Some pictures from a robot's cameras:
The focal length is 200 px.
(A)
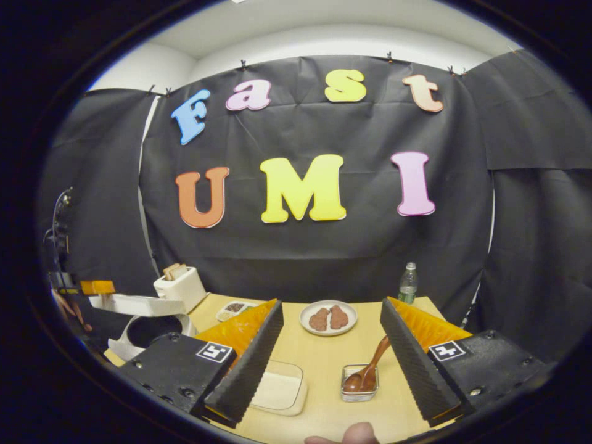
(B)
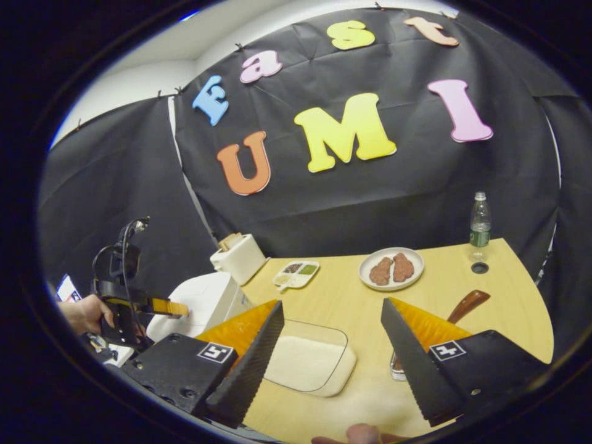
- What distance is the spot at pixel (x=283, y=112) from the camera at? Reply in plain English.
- Roughly 74.1 cm from the viewpoint.
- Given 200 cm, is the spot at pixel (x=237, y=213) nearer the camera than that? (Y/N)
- Y.
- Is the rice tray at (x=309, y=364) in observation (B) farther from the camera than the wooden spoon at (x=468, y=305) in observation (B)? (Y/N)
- Y.
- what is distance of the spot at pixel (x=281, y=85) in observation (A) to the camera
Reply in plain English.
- The spot at pixel (x=281, y=85) in observation (A) sits about 78.3 cm away.
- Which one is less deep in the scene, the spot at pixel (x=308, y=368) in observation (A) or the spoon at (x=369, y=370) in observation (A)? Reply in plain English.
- The spoon at (x=369, y=370) in observation (A) is in front.
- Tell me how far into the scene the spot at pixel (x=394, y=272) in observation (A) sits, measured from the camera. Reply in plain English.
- About 75.4 cm.
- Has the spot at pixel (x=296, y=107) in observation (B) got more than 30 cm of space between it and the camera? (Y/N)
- Y.
